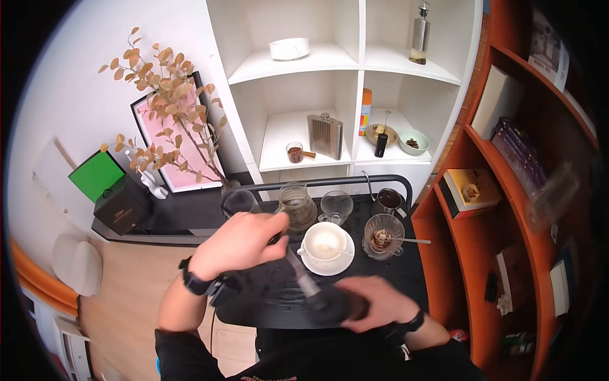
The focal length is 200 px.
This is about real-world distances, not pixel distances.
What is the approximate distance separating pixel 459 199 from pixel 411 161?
0.818ft

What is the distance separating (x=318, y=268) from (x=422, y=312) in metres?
0.287

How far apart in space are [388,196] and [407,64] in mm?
417

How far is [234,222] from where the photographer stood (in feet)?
0.828

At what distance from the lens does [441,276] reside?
786 mm

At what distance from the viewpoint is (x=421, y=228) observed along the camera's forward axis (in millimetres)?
877

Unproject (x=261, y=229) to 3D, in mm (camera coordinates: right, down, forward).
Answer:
(-58, 38, 247)

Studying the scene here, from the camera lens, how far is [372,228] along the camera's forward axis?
0.470m

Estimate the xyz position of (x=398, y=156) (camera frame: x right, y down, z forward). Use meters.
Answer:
(0.356, -0.170, 0.688)

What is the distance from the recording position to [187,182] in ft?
3.923

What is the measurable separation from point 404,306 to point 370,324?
0.066 m

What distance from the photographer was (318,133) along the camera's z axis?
2.087ft

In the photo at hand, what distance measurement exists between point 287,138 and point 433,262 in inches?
36.45

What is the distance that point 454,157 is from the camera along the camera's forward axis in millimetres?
577

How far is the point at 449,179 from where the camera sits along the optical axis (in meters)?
0.622

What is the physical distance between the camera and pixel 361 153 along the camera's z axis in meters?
0.706

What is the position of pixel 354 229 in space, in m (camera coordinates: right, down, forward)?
(0.141, 0.088, 0.562)

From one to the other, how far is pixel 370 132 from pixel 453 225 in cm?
50.2
